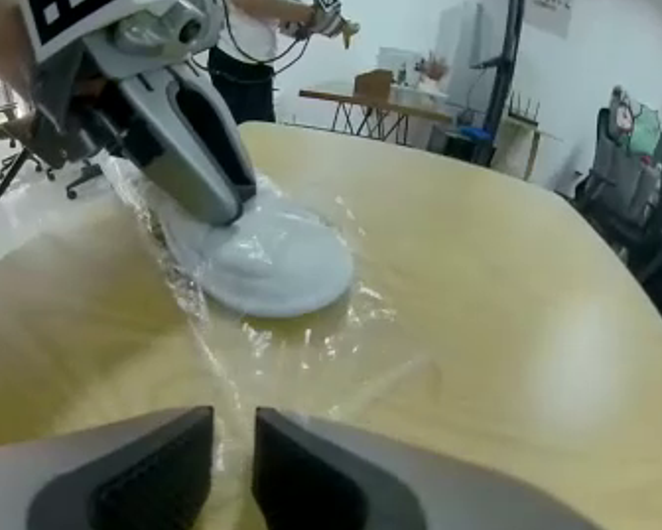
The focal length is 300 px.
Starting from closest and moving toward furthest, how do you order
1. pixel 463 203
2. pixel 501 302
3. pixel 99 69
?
pixel 99 69 < pixel 501 302 < pixel 463 203

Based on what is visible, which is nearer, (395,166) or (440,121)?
(395,166)

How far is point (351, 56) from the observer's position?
8.785 feet

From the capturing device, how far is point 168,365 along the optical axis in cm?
12.6

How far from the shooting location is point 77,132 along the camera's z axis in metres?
0.124

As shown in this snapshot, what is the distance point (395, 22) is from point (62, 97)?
3.318 metres

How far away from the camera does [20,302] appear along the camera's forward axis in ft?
0.395

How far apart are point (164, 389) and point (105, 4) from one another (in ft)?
0.589

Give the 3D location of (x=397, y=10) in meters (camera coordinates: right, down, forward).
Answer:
(0.773, -2.344, 2.394)

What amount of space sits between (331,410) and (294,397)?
0.063 ft

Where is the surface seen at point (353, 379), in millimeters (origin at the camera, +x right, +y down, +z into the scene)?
(13, 58, 152)

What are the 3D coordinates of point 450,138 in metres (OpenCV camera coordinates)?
(0.940, -0.935, 2.229)

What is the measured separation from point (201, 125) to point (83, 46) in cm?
9.9

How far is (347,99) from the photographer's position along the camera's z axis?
3.742 feet

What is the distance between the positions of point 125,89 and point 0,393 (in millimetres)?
171

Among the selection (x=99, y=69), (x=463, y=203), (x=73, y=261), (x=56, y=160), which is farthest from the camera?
(x=463, y=203)

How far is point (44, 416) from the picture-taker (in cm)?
8.5

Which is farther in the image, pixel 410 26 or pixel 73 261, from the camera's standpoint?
pixel 410 26

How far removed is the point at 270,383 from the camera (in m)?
0.137

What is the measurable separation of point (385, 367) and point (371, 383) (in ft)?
0.047

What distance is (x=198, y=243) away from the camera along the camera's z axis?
0.160 metres

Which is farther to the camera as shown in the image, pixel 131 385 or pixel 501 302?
pixel 501 302

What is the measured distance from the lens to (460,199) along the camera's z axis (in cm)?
38.2
